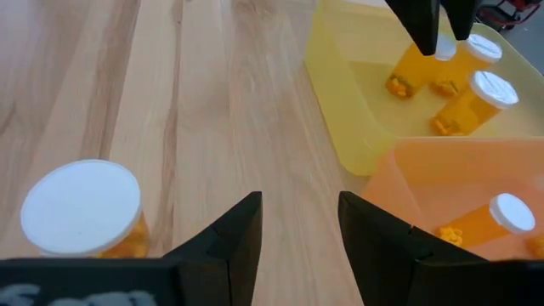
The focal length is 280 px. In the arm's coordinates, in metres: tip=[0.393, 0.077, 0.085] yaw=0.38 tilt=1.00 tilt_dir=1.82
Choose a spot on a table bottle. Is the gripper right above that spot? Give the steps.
Table bottle: pixel (81, 208)
Going straight down, the gripper lands at: (260, 264)
Gap right in the image ≈ -0.090 m
Gap up in the image ≈ 0.001 m
Image right, in the arm's axes = (cos(yaw), sin(yaw)) = (cos(0.38), sin(0.38)) = (0.929, 0.371)
Image up, in the arm's axes = (-sin(yaw), cos(yaw)) = (-0.371, 0.929)
Move = gap right × image right + gap up × image up = -0.090 × (0.929, 0.371) + 0.001 × (-0.371, 0.929) = (-0.084, -0.032) m
New position = tip + move = (0.393, 0.077) + (-0.084, -0.032) = (0.309, 0.045) m
Length of the move = √((-0.084)² + (-0.032)²) = 0.090 m
Lined up (within 0.02 m)? 0.090 ≥ 0.02, so no
